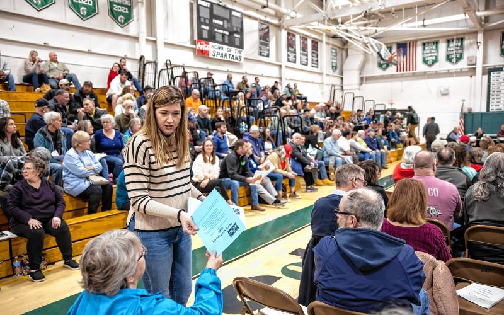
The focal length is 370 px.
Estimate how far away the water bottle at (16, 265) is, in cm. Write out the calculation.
Edge pixels: (16, 256), (17, 275)
Real size ≈ 18.3 cm
Apparent size = sqrt((17 - 16)^2 + (275 - 256)^2) = 19 px
Distance from the camera = focal length * real size / apparent size = 370 * 18.3 / 19 = 356.4 cm
